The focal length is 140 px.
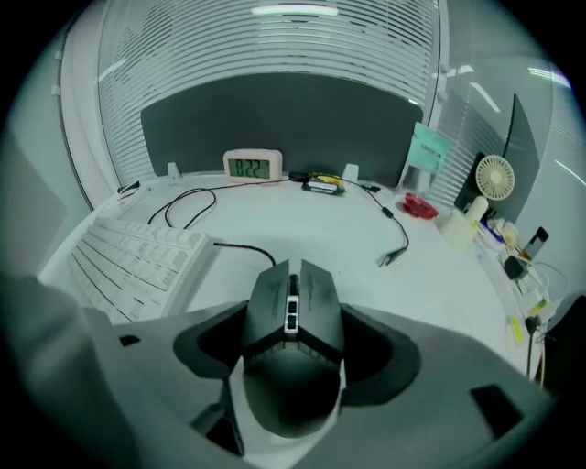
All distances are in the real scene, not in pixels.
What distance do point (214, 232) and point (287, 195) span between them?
158 mm

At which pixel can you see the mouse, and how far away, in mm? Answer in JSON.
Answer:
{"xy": [294, 301], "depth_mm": 97}

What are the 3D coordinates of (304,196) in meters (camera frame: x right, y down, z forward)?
(0.021, -0.080, 0.282)

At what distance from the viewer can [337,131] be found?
27.3cm

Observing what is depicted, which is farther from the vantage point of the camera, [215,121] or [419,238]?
[215,121]

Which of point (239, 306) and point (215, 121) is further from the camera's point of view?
point (215, 121)

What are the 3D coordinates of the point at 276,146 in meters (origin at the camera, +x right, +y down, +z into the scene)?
(-0.046, -0.219, 0.305)

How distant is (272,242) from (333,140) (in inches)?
11.32

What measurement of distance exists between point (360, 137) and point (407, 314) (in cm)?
36.2

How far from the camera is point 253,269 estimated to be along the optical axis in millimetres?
146

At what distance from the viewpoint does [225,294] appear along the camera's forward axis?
0.12 meters

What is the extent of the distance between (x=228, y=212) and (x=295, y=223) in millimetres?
117

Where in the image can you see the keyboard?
(137,260)

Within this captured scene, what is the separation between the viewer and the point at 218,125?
266mm

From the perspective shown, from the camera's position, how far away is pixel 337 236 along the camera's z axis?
0.20 meters

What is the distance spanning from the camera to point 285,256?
163 mm

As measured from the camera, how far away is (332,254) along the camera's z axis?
0.17m

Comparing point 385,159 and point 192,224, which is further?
point 385,159

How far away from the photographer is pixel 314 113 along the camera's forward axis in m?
0.25
